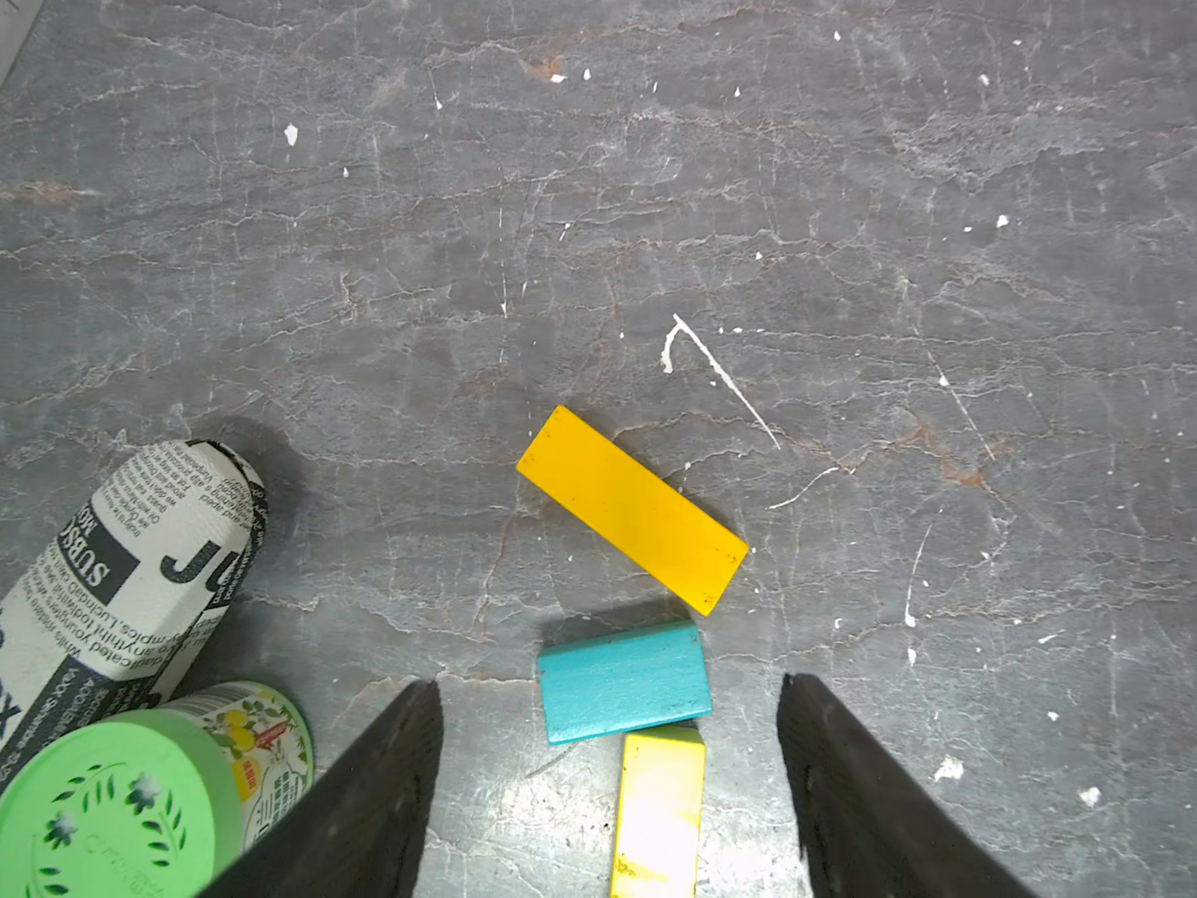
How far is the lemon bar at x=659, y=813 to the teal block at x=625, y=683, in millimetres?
42 millimetres.
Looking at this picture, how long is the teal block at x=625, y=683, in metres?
0.061 metres.
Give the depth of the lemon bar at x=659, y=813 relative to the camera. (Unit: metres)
0.178 metres.
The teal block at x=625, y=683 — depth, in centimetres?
18.5 centimetres.
